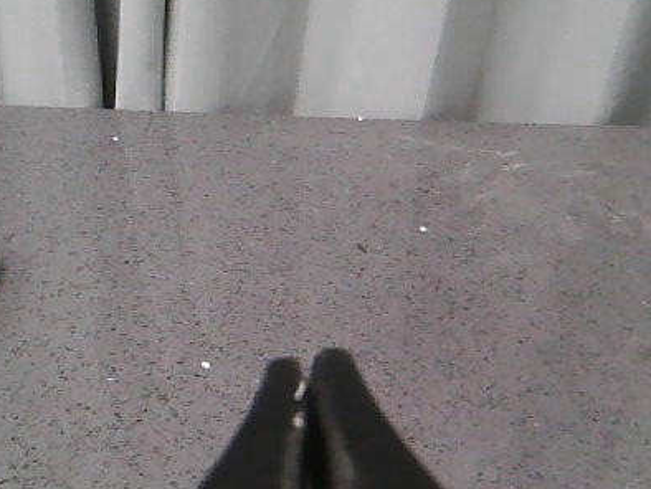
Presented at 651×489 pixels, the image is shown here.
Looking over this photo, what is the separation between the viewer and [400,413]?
0.464 metres

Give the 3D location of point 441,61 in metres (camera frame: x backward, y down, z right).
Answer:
(-0.710, -0.162, 0.103)

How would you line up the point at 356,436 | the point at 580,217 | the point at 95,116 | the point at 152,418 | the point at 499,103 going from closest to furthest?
the point at 356,436
the point at 152,418
the point at 580,217
the point at 95,116
the point at 499,103

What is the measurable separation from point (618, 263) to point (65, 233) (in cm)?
39.5

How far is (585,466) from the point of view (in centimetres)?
44.4

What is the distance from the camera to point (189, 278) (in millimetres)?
542

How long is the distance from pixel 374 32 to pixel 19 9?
30.1 cm

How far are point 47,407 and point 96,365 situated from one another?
0.123 ft

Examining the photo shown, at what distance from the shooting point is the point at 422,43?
2.286 feet

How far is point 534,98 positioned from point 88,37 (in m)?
0.410

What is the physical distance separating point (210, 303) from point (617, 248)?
0.302 meters

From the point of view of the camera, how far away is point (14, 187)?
0.608 m

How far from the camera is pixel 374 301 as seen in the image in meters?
0.538

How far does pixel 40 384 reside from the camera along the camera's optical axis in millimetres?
461

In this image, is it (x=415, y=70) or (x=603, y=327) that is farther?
(x=415, y=70)

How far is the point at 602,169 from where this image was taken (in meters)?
0.693

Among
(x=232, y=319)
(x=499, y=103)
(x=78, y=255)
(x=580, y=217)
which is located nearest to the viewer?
(x=232, y=319)

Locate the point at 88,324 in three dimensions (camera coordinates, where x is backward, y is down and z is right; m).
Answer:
(-0.501, 0.049, -0.146)

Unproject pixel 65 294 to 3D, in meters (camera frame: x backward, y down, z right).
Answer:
(-0.519, 0.032, -0.166)

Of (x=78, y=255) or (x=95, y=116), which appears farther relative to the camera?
(x=95, y=116)

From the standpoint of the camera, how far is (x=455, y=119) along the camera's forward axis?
2.535 ft

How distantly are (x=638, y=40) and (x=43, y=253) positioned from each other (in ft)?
1.730

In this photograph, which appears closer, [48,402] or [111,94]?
[48,402]
